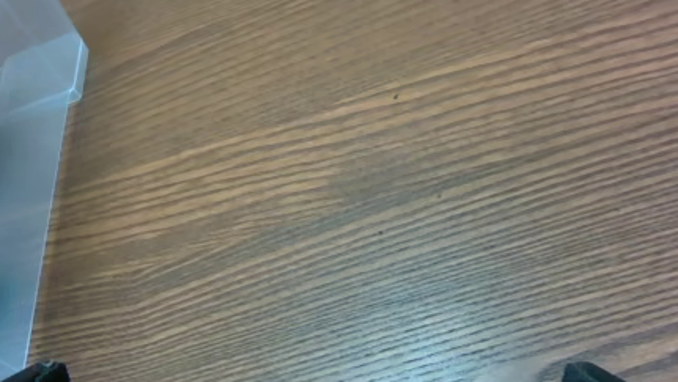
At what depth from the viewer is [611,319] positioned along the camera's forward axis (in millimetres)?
197

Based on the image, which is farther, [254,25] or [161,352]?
[254,25]

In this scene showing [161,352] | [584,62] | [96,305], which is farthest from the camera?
[584,62]

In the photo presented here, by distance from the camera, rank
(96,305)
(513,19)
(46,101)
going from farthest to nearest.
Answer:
(46,101) → (513,19) → (96,305)

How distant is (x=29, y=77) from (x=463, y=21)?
27.6 cm

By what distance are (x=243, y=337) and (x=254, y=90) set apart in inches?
6.30

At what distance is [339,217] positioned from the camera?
0.25m

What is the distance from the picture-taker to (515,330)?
20.2cm

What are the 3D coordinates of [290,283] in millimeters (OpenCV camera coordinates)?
(-23, 43, 234)

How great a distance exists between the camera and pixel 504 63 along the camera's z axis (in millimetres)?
285

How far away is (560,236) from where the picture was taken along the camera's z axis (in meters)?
0.22

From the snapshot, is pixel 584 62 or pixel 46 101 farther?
pixel 46 101

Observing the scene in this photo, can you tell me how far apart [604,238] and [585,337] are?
4.4cm

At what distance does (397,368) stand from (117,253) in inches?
6.31

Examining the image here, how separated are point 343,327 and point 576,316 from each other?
0.09 m

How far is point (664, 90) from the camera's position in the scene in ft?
0.83

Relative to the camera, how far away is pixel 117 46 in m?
0.38

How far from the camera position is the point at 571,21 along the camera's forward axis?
0.29 meters

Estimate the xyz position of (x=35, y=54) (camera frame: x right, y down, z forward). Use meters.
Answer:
(-0.203, -0.092, 0.330)

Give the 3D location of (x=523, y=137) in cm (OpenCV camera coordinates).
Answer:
(8.9, -2.6, 25.4)

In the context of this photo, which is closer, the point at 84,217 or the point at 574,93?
the point at 574,93

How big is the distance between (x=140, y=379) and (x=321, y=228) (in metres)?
0.11

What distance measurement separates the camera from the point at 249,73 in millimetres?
329
